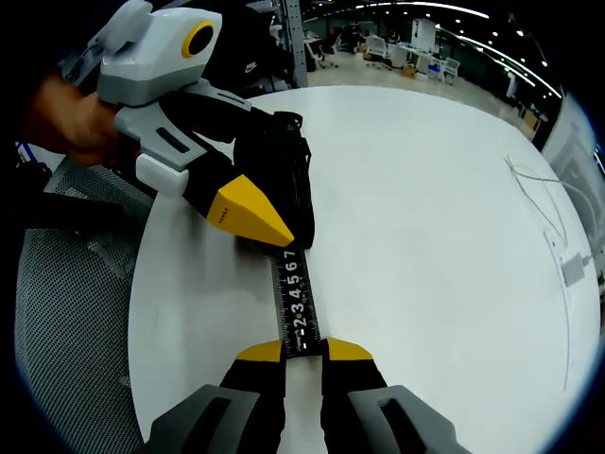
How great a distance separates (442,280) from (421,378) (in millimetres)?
82

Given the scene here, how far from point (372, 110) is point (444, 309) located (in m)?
0.32

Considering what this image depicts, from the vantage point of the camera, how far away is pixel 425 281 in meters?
0.14

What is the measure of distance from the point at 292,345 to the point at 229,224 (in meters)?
0.08

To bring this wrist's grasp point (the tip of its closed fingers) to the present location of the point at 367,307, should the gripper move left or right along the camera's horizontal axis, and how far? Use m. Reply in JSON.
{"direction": "right", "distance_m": 0.040}

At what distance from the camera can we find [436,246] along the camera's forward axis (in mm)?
151

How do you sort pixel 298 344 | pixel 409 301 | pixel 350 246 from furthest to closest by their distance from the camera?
pixel 350 246
pixel 409 301
pixel 298 344

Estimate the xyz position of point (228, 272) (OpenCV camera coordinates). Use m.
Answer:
(-0.065, 0.027, 0.158)

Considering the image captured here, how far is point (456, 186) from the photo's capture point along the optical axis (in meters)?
0.18

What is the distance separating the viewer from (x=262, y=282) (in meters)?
0.15

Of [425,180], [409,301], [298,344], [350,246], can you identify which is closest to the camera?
[298,344]

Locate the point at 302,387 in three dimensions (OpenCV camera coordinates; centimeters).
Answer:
(-0.2, 9.9, 11.0)

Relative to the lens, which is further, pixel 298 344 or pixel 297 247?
pixel 297 247

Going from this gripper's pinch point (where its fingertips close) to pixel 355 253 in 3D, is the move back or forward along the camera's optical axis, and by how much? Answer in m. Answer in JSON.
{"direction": "forward", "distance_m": 0.029}

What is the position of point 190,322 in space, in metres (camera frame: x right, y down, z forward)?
(-0.096, 0.068, 0.137)

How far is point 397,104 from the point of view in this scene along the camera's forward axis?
29.6 centimetres

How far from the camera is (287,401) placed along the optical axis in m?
0.10

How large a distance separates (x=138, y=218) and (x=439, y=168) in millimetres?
397

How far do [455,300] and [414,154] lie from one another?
0.18 m

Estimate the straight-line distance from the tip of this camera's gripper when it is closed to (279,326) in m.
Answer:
0.02

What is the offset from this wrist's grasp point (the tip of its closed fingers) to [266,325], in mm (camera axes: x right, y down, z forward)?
(-33, 0, 9)

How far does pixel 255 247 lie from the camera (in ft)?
0.55

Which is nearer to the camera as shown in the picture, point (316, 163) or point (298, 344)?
point (298, 344)

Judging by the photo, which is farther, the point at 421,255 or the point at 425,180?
the point at 425,180

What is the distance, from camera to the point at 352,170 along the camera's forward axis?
7.85 inches

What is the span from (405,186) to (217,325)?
0.713 ft

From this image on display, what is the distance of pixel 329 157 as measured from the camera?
21.2 centimetres
